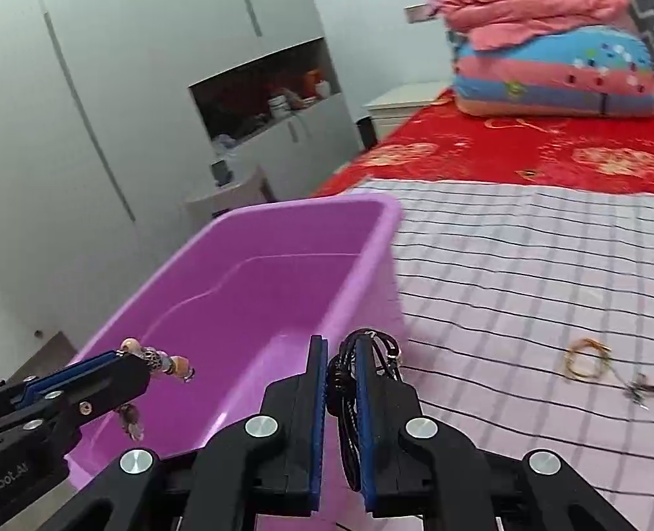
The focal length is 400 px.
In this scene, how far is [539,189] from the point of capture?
0.66 meters

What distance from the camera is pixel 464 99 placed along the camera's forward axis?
3.512ft

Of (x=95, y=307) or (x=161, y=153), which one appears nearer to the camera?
(x=95, y=307)

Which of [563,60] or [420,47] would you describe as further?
[420,47]

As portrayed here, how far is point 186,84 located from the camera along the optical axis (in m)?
1.58

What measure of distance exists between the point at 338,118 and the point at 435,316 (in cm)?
213.7

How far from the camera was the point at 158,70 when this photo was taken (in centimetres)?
146.9

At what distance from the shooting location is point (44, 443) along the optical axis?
86mm

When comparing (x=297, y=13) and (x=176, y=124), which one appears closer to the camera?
(x=176, y=124)

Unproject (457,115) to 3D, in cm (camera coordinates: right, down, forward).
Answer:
(42.9, -49.5, 119.4)

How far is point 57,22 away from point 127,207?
0.86 meters

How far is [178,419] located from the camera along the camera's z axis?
1.344ft

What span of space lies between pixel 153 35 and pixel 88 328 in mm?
1287

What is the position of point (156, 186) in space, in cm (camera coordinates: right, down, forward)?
(-74.2, -33.9, 158.6)

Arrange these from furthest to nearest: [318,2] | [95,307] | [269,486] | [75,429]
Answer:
[318,2] → [95,307] → [75,429] → [269,486]

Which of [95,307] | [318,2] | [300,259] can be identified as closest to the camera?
[300,259]

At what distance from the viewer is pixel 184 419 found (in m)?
0.42

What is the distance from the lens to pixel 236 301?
50.2 centimetres

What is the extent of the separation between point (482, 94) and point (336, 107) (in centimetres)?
147.5

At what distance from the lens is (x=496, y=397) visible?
36.8cm

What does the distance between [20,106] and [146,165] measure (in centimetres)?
62.2

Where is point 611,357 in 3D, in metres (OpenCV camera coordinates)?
(0.312, 0.104, 0.346)

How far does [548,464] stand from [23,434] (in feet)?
0.43
